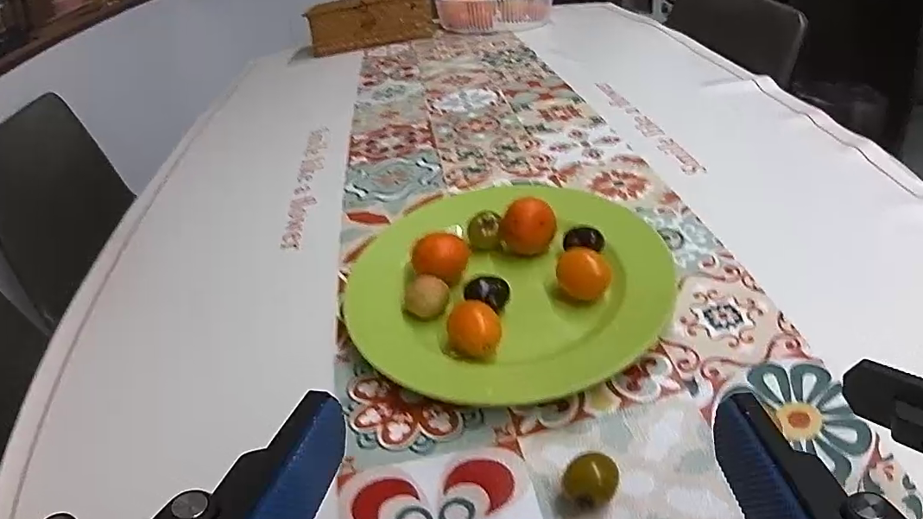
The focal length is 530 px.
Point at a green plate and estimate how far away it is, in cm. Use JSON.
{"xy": [561, 348], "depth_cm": 30.8}
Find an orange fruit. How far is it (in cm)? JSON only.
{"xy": [437, 255], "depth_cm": 34.1}
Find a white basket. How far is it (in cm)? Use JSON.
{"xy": [480, 5], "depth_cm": 93.5}
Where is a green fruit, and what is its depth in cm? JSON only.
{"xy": [590, 477], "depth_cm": 22.1}
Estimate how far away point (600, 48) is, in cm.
85.0
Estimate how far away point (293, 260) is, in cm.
40.7
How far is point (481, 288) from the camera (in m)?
0.32
